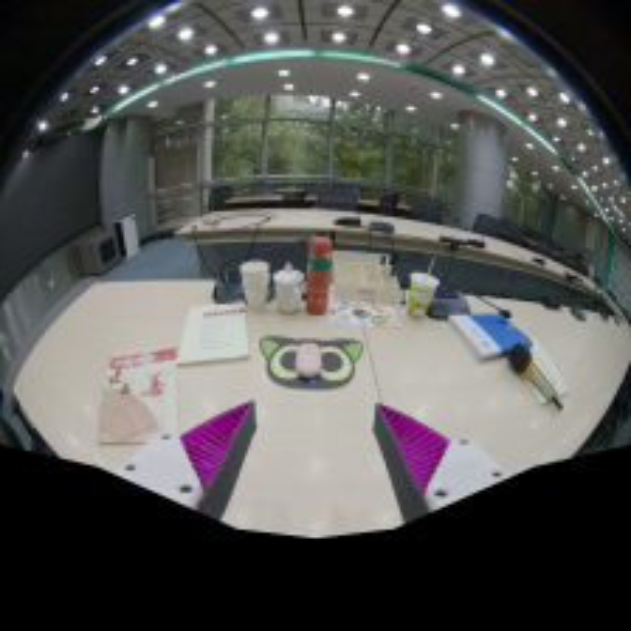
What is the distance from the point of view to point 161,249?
11.820ft

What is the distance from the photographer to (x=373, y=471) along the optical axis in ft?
1.10

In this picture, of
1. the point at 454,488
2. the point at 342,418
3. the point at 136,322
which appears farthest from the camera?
the point at 136,322

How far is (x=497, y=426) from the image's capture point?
0.38 metres

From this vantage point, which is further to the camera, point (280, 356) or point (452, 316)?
point (452, 316)

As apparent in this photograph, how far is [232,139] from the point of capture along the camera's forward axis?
3923mm

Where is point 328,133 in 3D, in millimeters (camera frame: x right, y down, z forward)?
(254, -3765, 4105)

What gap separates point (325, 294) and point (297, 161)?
15.929ft

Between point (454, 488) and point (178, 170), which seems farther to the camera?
point (178, 170)

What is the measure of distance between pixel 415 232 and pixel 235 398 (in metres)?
1.91

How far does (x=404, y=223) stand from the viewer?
2171 mm

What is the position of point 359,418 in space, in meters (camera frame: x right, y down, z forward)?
(0.081, 0.194, 0.430)

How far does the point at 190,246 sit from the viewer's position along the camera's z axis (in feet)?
12.00

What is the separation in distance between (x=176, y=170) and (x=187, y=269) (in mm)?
3034

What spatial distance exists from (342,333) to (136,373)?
1.785 feet

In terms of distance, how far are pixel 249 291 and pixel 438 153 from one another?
602.0 cm

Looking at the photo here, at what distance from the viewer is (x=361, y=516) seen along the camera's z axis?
265 millimetres

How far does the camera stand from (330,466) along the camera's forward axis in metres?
0.34

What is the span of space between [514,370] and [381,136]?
548.6cm

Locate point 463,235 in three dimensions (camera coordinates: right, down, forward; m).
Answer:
(1.538, -0.830, 2.142)

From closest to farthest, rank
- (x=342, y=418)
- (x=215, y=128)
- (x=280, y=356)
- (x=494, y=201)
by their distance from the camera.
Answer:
(x=342, y=418) → (x=280, y=356) → (x=494, y=201) → (x=215, y=128)

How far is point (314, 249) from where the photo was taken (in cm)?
63.1

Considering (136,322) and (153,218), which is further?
(153,218)
